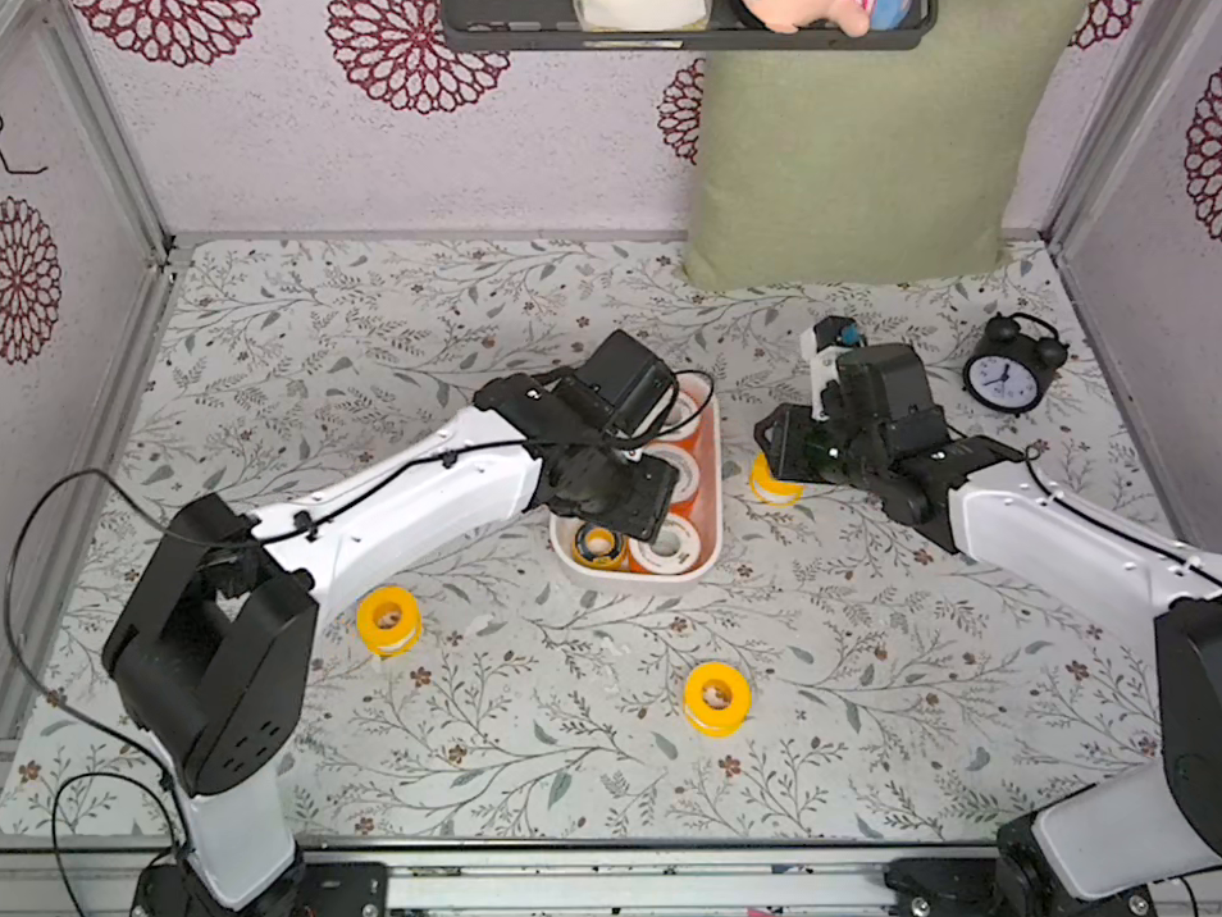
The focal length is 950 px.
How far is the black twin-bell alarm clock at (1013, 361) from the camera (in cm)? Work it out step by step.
Actual size ≈ 10.9 cm
Edge pixels: (978, 398), (1048, 324)
Size in pixels = √((1048 − 978)² + (398 − 324)²) = 102 px
Depth = focal length × actual size ÷ size in pixels = 950 × 10.9 ÷ 102 = 101.5 cm
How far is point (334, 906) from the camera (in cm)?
75.6
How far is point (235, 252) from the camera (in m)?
1.233
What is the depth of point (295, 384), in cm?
109.7
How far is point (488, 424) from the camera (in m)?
0.600
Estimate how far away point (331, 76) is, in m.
1.105
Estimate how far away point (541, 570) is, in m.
0.949
